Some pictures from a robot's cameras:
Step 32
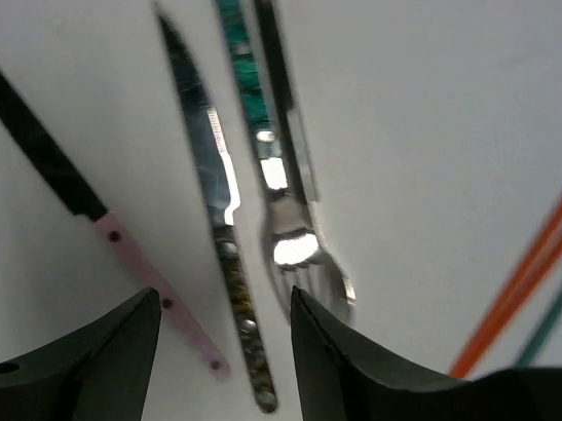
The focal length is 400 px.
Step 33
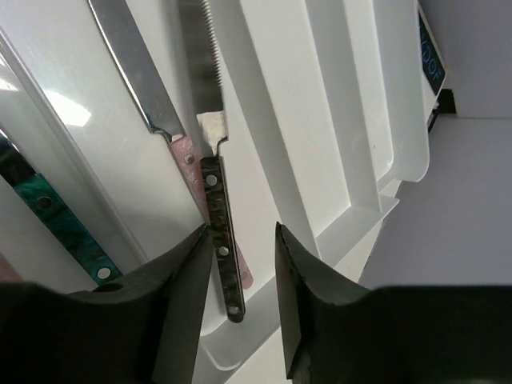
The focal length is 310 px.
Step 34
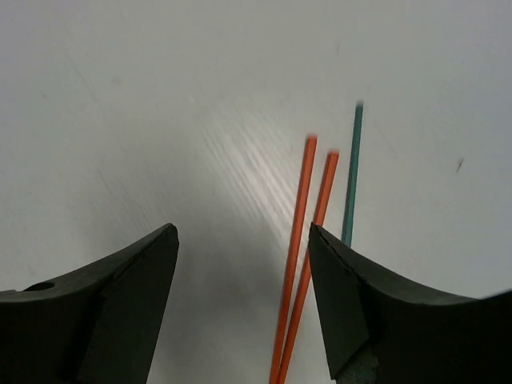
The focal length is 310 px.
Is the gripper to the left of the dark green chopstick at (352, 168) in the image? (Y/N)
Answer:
Y.
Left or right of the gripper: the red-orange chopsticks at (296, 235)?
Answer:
Right.
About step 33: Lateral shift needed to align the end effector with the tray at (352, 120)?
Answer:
8 cm right.
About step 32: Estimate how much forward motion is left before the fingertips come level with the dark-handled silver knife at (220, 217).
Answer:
About 8 cm.
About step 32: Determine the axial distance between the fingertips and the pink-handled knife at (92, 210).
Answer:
About 7 cm.
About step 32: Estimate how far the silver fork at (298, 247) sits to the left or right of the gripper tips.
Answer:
4 cm right.
